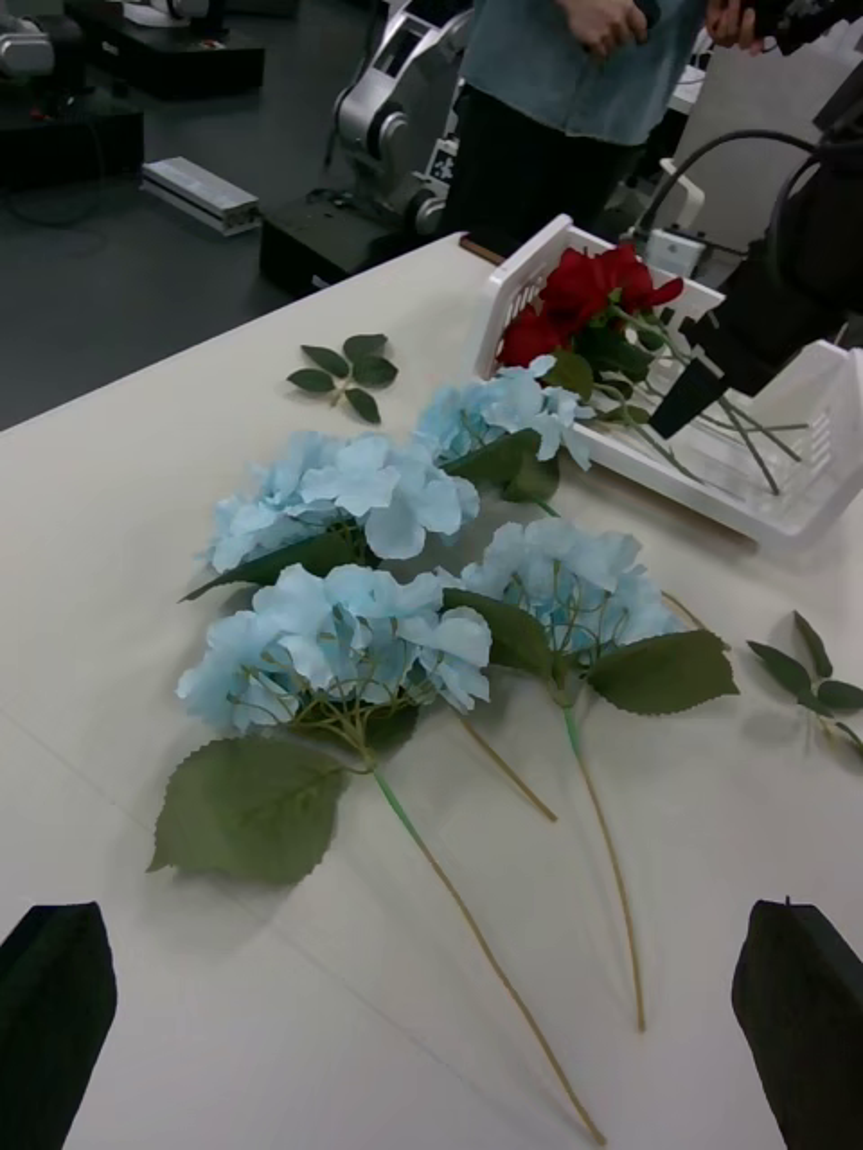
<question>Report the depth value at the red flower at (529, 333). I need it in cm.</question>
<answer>68.2</answer>
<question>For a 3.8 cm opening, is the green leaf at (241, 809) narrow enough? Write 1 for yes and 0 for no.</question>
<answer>0</answer>
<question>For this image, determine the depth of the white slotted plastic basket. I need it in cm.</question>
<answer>74.9</answer>
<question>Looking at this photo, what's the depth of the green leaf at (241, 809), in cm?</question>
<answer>35.7</answer>
